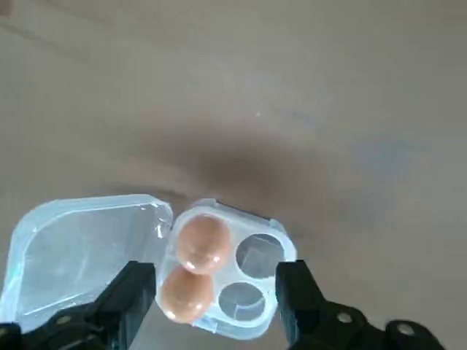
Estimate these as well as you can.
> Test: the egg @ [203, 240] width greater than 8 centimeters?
Nope.
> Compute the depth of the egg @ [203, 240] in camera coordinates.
0.206 meters.
